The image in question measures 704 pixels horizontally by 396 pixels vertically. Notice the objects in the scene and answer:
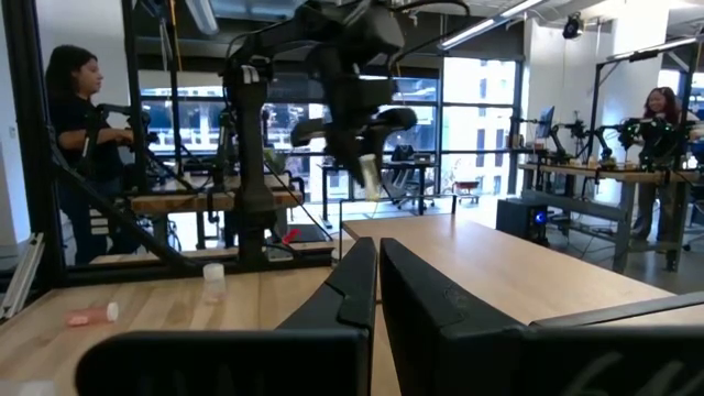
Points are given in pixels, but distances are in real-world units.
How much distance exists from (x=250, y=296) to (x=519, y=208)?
10.655 feet

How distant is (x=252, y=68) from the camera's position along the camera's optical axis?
68.7 cm

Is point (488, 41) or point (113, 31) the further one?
point (488, 41)

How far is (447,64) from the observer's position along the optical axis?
16.197ft

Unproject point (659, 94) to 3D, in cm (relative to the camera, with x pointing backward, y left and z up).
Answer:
(-293.1, -256.8, 83.3)

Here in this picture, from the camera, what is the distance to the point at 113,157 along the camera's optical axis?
1784 millimetres

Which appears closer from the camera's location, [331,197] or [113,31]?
[113,31]

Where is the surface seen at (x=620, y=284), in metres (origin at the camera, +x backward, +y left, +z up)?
(-0.309, -0.237, -0.079)

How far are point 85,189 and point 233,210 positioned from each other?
0.26m

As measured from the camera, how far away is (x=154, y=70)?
386.1 cm

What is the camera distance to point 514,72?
502.4cm

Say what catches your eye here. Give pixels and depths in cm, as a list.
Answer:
- table (209,202): 159.7 cm

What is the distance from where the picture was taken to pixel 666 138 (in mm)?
2873

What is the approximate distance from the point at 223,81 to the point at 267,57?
10.4 centimetres

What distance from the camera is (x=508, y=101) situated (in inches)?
199.17

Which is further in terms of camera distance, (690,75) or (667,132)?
(690,75)

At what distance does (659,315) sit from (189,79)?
4.60 metres

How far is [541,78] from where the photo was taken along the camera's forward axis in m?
4.84
